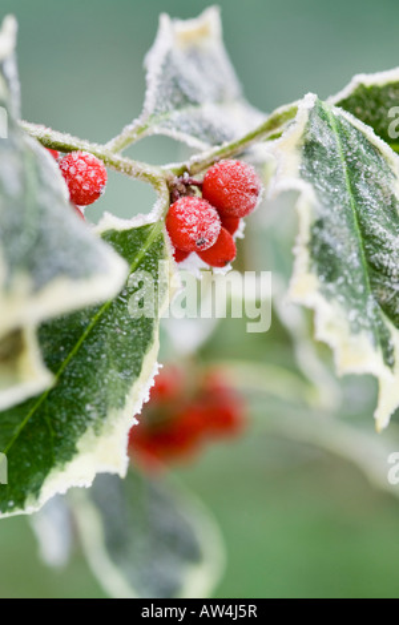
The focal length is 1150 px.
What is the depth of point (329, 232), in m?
0.129
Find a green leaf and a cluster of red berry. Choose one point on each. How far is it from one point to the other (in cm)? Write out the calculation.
Green leaf: pixel (148, 539), depth ~ 21.2 cm
Cluster of red berry: pixel (185, 416), depth ~ 22.2 cm
Gap in the image plane ~ 2.3 cm
Depth gap = 22.2 - 21.2 = 1.0 cm
Straight-line distance = sqrt(gap in the image plane**2 + depth gap**2) = sqrt(2.3**2 + 1.0**2) = 2.5 cm
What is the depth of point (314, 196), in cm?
12.8
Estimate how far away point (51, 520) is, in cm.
20.2
